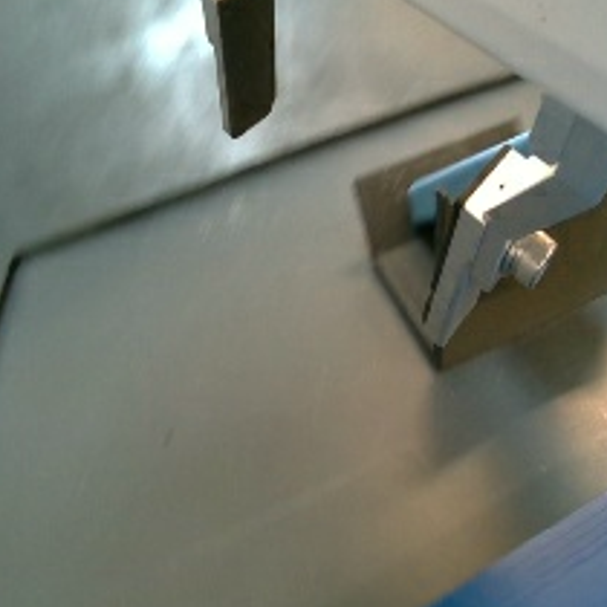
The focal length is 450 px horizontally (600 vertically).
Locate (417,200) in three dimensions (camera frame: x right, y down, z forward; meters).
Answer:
(0.071, -0.048, 0.281)

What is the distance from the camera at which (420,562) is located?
0.17m

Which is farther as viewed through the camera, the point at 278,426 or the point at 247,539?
the point at 278,426

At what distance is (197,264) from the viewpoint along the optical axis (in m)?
0.32

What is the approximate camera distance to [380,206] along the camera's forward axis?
28.4 centimetres

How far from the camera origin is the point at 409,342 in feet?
0.80

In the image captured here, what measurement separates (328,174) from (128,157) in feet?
0.55

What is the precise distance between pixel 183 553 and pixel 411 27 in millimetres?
392

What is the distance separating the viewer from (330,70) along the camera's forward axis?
409 mm

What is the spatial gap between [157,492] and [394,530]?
0.11 meters

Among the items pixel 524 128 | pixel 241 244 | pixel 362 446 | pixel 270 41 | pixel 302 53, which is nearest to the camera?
pixel 270 41

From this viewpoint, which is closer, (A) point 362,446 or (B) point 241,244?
(A) point 362,446

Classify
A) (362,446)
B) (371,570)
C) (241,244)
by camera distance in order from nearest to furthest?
(371,570)
(362,446)
(241,244)

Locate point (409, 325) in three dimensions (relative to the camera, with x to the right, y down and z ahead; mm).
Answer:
(58, 9, 251)

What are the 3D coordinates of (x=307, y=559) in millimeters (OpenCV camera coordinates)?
(2, 76, 180)

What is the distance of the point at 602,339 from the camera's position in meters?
0.22

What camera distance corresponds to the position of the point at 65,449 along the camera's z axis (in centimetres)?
23.5

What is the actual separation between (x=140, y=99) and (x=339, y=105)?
0.17 m

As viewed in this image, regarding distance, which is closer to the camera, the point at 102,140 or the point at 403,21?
the point at 102,140

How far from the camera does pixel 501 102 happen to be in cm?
40.9

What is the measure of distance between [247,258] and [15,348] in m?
0.16

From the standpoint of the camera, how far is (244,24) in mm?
141

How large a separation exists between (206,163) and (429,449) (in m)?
0.27
